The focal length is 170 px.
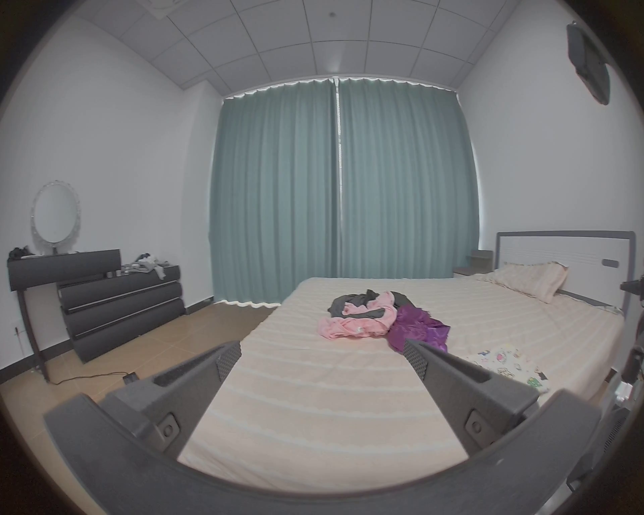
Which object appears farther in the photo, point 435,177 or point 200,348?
point 435,177

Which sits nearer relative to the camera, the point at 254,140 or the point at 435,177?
the point at 435,177

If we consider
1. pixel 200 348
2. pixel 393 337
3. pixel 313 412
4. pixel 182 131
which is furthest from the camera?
pixel 182 131

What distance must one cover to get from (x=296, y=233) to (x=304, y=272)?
431mm

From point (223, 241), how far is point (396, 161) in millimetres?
2183

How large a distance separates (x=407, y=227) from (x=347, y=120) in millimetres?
1391

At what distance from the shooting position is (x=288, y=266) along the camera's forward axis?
6.134 feet

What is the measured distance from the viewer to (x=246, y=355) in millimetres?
459

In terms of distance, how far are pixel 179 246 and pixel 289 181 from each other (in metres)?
1.364

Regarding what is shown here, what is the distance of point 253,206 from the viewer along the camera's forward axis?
1.860 meters

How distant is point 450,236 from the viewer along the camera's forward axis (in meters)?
1.690

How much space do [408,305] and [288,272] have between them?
4.632 ft

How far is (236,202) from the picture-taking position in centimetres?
187.5

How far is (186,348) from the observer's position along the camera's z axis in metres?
0.978

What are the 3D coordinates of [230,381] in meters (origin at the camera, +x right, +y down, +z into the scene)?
(-0.224, 0.306, 0.343)

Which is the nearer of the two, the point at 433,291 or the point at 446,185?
the point at 433,291

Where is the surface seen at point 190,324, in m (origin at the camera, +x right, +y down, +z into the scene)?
(-1.245, 0.630, 1.352)

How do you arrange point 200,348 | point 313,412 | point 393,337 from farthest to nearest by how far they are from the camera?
1. point 200,348
2. point 393,337
3. point 313,412

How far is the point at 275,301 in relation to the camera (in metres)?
1.934

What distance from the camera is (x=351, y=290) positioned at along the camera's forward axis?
1.188 m

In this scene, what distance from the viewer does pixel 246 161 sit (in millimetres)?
1821

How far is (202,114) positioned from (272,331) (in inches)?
99.94

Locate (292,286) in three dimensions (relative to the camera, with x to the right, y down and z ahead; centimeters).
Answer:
(-31.9, 31.1, 188.6)
